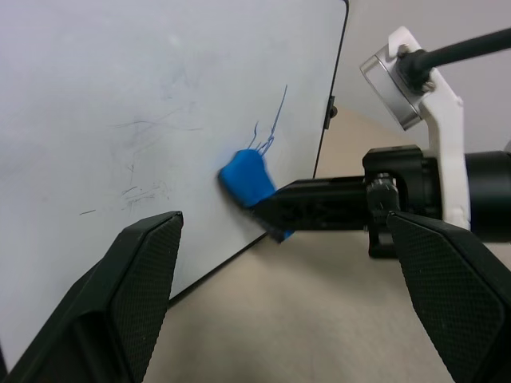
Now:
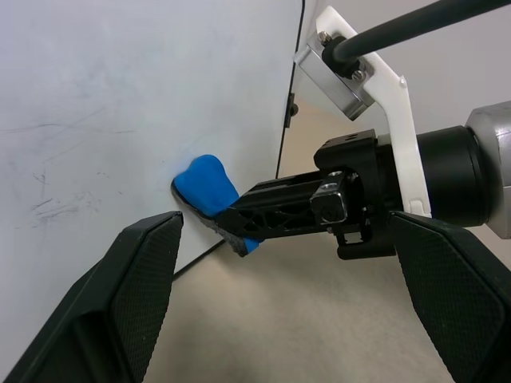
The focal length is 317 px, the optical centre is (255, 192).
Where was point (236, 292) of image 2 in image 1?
[277, 281]
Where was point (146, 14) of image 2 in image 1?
[218, 26]
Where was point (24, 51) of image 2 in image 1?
[129, 60]
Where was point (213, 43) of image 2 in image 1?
[268, 50]
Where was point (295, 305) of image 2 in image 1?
[333, 296]
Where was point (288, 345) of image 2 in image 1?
[327, 331]
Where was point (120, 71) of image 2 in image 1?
[195, 75]
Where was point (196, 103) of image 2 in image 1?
[251, 104]
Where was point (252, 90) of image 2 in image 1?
[298, 92]
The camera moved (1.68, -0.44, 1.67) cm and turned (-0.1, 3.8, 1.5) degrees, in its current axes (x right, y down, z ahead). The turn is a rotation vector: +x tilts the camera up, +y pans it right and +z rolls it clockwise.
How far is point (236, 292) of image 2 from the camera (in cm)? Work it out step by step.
Same point in image 1: (277, 281)
Lens distortion: small
Without the rotation = (277, 281) rotated by (0.1, -3.8, -1.5) degrees = (258, 280)
Disparity in x = 258 - 236 = 22 px
Pixels from centre = 258 - 255 = 3 px
Depth = (focal length * move right - pixels from centre * move ahead) / disparity = (317 * 1.68 - 3 * 1.67) / 22 = (532.56 - 5.01) / 22 = 527.55 / 22 = 24.0 cm
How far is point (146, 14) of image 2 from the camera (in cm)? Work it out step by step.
Same point in image 1: (218, 26)
Lens distortion: small
Without the rotation = (218, 26) rotated by (0.1, -3.8, -1.5) degrees = (192, 25)
Disparity in x = 192 - 146 = 46 px
Pixels from centre = 192 - 255 = -63 px
Depth = (focal length * move right - pixels from centre * move ahead) / disparity = (317 * 1.68 - (-63) * 1.67) / 46 = (532.56 - (-105.21)) / 46 = 637.77 / 46 = 13.9 cm
